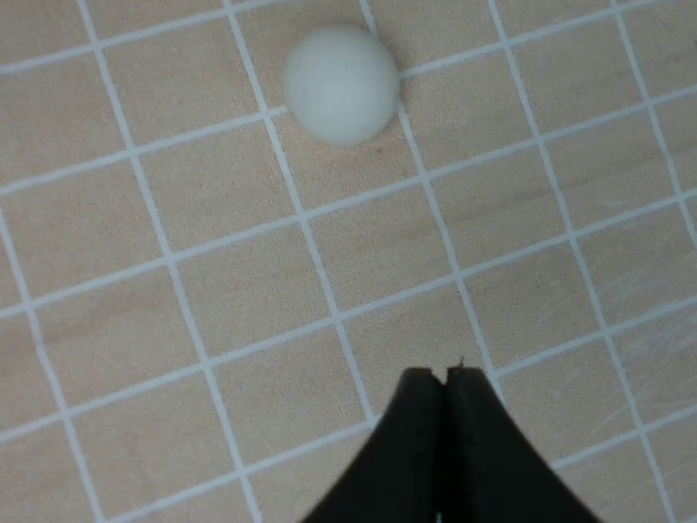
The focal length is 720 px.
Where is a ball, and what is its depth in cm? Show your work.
Location: (342, 84)
Endpoints: (306, 35), (378, 134)
Size in the image = √((378 − 306)² + (134 − 35)²) = 122 px
Actual size ≈ 4.0 cm
Depth = focal length × actual size / size in the image = 720 × 4.0 / 122 = 23.6 cm
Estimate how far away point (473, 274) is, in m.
0.273
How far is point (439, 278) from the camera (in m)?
0.271
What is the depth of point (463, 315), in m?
0.271
